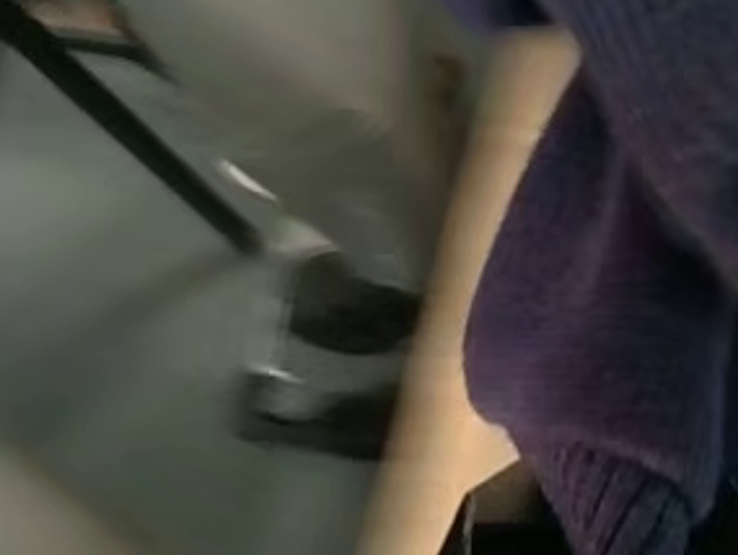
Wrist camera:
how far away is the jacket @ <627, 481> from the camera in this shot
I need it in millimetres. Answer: 69 mm.
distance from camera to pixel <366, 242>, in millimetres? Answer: 555 mm.
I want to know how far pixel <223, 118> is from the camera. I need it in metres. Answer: 0.453 m.
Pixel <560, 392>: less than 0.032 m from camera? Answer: Nope.
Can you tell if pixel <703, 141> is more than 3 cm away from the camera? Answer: Yep.
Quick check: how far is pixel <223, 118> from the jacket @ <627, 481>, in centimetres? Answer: 39.9 cm.
